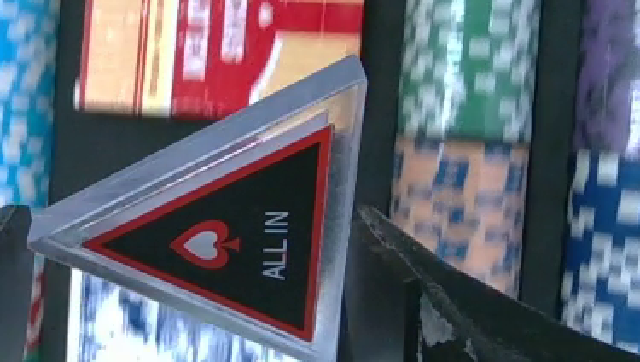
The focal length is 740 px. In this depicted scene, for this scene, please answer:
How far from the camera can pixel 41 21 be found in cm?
23.5

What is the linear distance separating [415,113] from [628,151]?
59 mm

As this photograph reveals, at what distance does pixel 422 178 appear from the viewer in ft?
0.74

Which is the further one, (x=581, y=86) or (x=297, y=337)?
(x=581, y=86)

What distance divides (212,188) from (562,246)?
0.14 m

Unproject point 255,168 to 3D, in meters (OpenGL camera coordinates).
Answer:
(-0.013, 0.002, -0.139)

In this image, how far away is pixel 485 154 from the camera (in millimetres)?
221

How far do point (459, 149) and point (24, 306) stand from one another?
0.444ft

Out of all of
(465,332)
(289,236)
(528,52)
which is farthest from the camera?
(528,52)

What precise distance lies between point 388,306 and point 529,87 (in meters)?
0.13

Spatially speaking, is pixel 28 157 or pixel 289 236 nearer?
pixel 289 236

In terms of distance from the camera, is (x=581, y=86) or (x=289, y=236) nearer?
(x=289, y=236)

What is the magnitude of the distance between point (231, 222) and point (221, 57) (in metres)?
0.10

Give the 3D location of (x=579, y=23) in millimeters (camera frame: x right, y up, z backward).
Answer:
(76, 47, -233)

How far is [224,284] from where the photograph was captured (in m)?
0.15

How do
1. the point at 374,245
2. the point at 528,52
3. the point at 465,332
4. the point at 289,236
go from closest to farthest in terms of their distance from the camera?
the point at 465,332 < the point at 374,245 < the point at 289,236 < the point at 528,52

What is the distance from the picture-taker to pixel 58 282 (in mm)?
249

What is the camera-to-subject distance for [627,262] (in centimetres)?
22.4

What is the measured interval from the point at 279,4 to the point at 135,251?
0.11 m

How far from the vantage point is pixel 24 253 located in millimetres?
124

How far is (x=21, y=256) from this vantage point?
0.12m

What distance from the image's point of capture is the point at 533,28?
225 mm

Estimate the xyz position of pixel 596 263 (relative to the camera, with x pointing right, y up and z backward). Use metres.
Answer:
(0.078, -0.023, -0.229)
